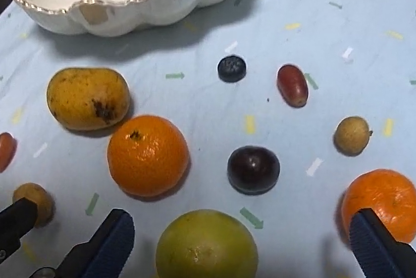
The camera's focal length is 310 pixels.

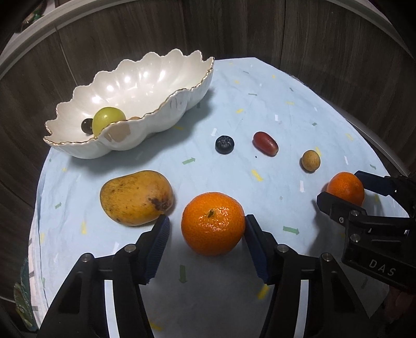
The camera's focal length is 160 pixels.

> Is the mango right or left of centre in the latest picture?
left
